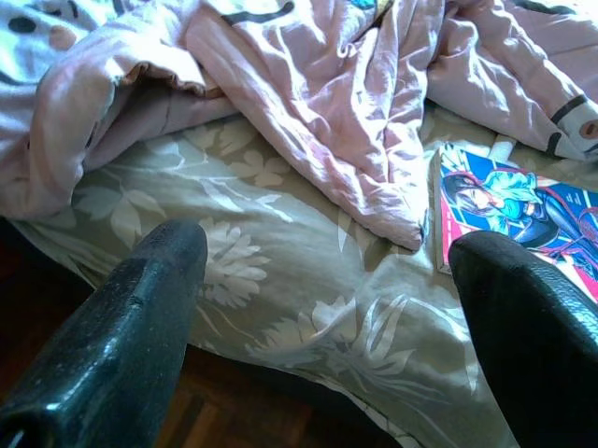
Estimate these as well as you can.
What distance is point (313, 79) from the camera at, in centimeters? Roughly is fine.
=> 37 cm
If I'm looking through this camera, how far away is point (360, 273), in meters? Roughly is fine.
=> 0.33 m
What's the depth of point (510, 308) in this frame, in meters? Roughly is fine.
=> 0.07 m
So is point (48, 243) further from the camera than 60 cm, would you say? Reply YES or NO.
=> NO
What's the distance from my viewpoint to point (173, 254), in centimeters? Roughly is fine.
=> 8 cm
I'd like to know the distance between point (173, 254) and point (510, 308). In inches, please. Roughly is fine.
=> 3 in
